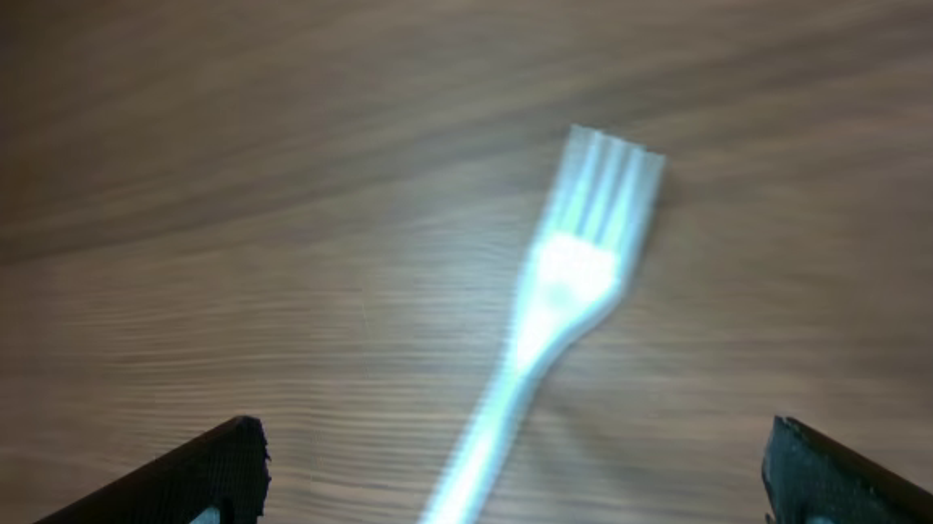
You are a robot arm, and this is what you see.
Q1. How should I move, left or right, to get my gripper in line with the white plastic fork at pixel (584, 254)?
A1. Right.

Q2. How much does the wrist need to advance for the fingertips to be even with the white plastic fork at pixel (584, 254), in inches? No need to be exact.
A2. The white plastic fork at pixel (584, 254): 3in.

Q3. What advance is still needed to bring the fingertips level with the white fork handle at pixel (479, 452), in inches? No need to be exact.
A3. 2in in the pointing direction.

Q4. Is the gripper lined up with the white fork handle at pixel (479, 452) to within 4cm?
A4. no

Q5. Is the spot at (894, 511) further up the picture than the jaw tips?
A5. No.

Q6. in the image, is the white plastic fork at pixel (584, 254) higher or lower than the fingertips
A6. In the image, the white plastic fork at pixel (584, 254) appears higher than the fingertips.

